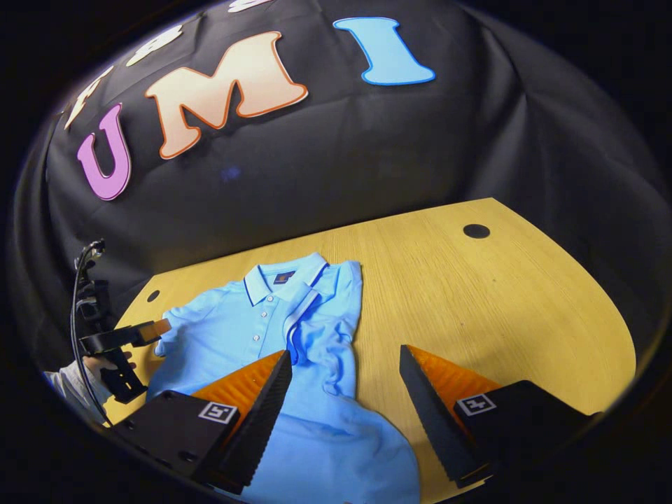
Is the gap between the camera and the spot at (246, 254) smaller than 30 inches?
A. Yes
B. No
A
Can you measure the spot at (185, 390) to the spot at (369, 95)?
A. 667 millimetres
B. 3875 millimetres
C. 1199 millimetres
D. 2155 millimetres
A
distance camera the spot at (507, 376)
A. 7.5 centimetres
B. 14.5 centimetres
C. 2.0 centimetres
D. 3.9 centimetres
B
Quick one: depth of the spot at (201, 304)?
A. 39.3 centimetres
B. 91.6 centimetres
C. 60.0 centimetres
A
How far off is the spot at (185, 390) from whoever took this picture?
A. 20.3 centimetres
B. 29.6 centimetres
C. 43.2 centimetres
A
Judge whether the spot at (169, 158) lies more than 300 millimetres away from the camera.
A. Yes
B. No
A
